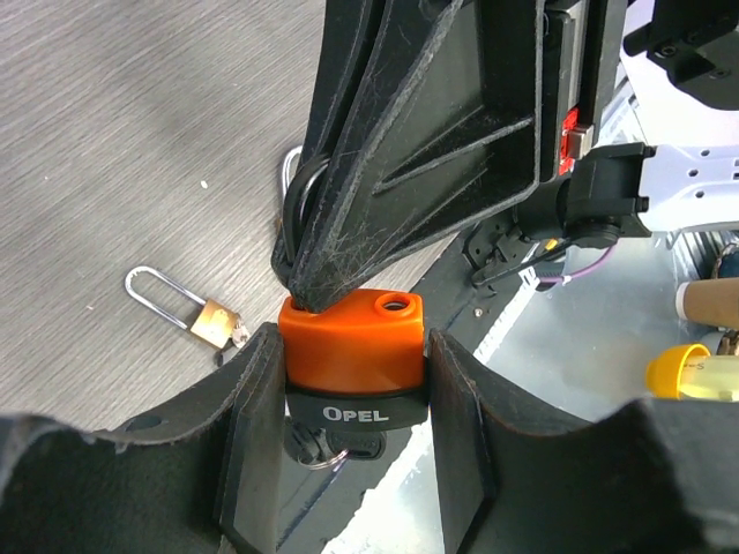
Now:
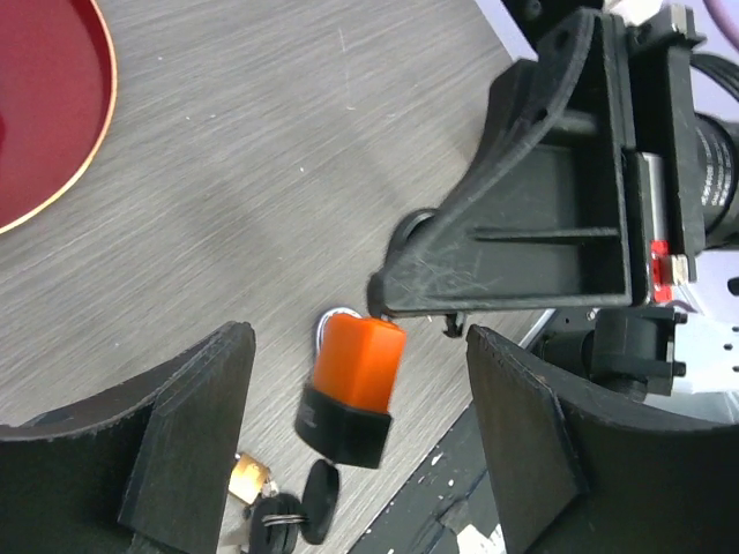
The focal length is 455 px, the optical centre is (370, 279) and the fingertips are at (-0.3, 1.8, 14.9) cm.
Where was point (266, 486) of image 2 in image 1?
[236, 331]
